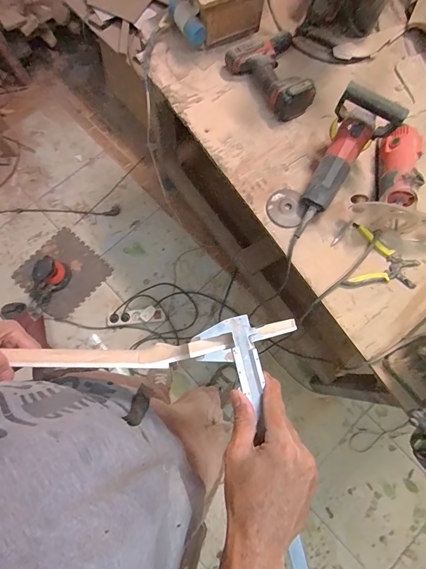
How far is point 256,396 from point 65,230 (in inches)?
51.93

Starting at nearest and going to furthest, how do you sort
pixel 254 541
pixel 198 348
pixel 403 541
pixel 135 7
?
pixel 254 541
pixel 198 348
pixel 403 541
pixel 135 7

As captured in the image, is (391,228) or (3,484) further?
(391,228)

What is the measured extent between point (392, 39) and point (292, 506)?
1050mm

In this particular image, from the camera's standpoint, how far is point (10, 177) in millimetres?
1468

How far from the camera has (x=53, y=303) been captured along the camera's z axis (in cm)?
134.1

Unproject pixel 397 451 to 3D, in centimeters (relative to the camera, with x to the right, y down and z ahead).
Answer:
(69.4, 62.6, 124.7)

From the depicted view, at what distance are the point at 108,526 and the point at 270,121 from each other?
2.619 ft

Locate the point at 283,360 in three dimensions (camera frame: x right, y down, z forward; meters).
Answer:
(0.282, 0.304, 1.327)

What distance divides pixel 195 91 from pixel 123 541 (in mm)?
857

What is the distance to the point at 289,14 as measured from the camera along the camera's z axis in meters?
0.868

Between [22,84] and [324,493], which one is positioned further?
[22,84]

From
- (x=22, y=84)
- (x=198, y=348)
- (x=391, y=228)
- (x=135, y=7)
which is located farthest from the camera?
(x=22, y=84)

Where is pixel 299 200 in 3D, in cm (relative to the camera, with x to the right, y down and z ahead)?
(18.6, -18.0, 71.2)

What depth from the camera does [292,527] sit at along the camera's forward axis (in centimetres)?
29.8

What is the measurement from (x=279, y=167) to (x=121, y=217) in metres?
0.894

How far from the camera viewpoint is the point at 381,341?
656mm

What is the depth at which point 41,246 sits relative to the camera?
55.65 inches

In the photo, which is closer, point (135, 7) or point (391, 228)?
point (391, 228)

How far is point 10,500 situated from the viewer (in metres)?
0.212

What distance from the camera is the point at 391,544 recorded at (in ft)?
3.862

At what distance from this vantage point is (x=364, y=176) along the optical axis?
0.735m

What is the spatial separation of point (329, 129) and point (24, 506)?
33.49 inches
